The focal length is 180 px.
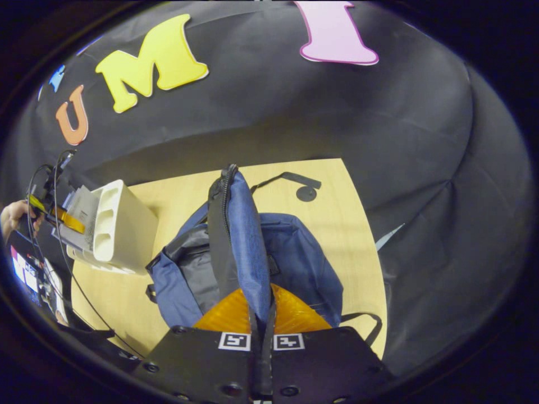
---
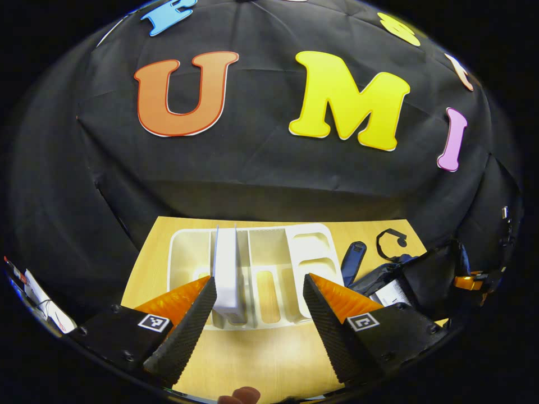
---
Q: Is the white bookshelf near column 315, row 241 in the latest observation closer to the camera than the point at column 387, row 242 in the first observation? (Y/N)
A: Y
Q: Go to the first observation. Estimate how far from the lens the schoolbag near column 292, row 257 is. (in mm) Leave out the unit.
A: 337
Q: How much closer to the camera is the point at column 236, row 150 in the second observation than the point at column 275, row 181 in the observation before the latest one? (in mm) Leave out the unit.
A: 99
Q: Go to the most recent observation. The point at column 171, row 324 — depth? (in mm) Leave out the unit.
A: 59
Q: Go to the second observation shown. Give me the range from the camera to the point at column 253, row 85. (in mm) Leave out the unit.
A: 339
